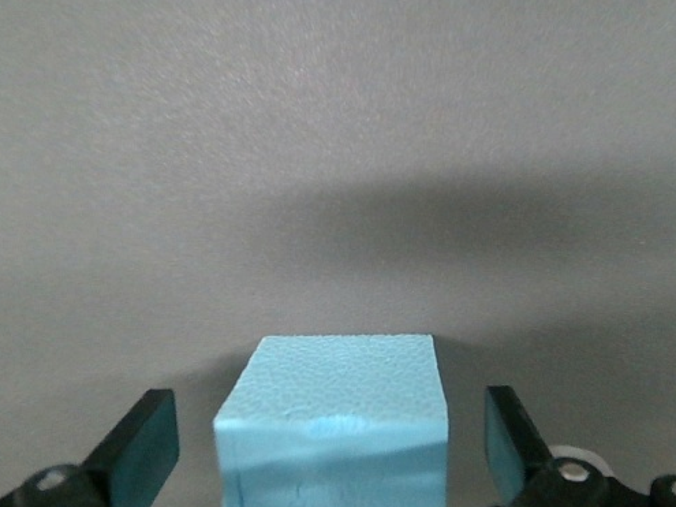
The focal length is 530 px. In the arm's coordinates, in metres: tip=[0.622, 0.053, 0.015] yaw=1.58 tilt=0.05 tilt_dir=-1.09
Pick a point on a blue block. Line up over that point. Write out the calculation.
Blue block: pixel (336, 433)
Going straight down, the gripper lands at: (332, 422)
Error right in the image: about 0.006 m
Error up in the image: about 0.018 m (measured in the arm's xy plane; from this camera angle, the point appears below the landing spot)
Image right, in the arm's axes = (cos(yaw), sin(yaw)) = (cos(1.58), sin(1.58)) = (-0.009, 1.000)
Image up, in the arm's axes = (-sin(yaw), cos(yaw)) = (-1.000, -0.009)
Move = error right * image right + error up * image up = 0.006 * (-0.009, 1.000) + 0.018 * (-1.000, -0.009) = (-0.018, 0.006) m
Goal = tip + move = (0.622, 0.053) + (-0.018, 0.006) = (0.604, 0.059) m
Length of the move = sqrt((-0.018)^2 + 0.006^2) = 0.019 m
Already lined up (within 0.02 m)? 0.019 < 0.02, so yes
